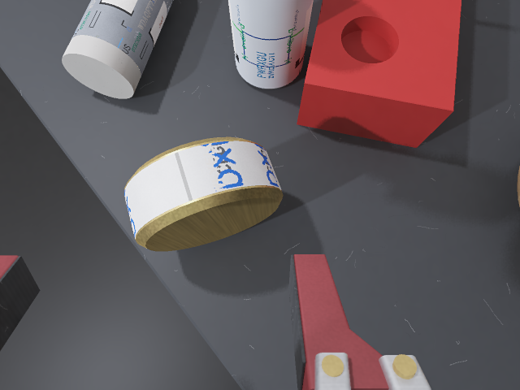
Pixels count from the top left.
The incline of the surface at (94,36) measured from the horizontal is 6°.
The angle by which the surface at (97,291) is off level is 0°.
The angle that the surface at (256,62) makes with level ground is 90°.
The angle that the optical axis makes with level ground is 73°.
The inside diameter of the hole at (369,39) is 0.037 metres.
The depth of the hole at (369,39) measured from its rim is 0.013 metres.
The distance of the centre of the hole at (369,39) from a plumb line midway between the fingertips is 0.181 metres.
